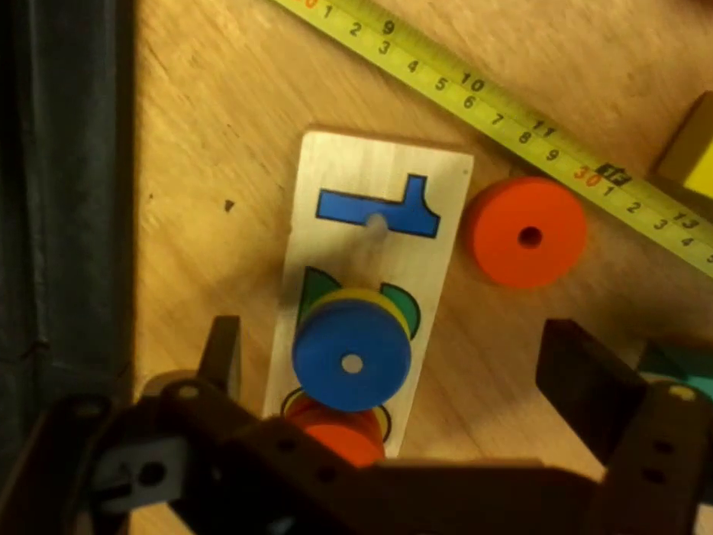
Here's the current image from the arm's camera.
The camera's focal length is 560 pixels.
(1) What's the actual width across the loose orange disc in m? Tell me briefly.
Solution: I'd estimate 0.04 m.
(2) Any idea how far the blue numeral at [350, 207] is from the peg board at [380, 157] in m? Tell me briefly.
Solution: Looks like 0.02 m.
